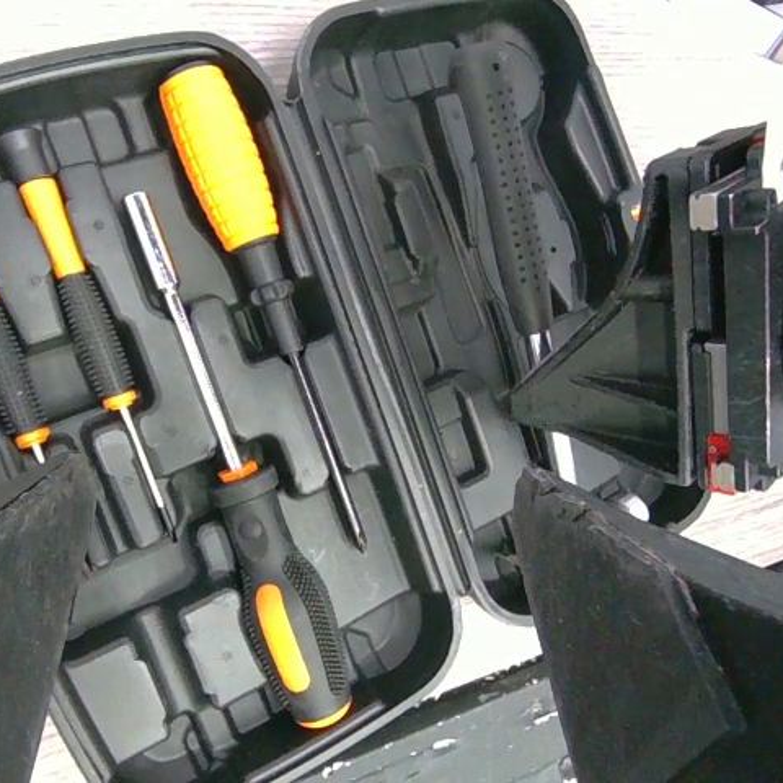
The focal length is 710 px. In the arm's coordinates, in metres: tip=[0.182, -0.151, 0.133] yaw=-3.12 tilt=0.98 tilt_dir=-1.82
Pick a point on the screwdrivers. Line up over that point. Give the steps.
Screwdrivers: pixel (221, 155)
Going straight down, the gripper lands at: (196, 462)
Error right in the image ~ 0.005 m
Error up in the image ~ 0.105 m
Image right, in the arm's axes = (cos(yaw), sin(yaw)) = (cos(-3.12), sin(-3.12)) = (-1.000, -0.022)
Image up, in the arm's axes = (-sin(yaw), cos(yaw)) = (0.022, -1.000)
Move = error right * image right + error up * image up = 0.005 * (-1.000, -0.022) + 0.105 * (0.022, -1.000) = (-0.003, -0.105) m
New position = tip + move = (0.182, -0.151) + (-0.003, -0.105) = (0.179, -0.256) m
Length of the move = sqrt((-0.003)**2 + (-0.105)**2) = 0.105 m
Lined up before the move (within 0.02 m)? 0.105 >= 0.02, so no
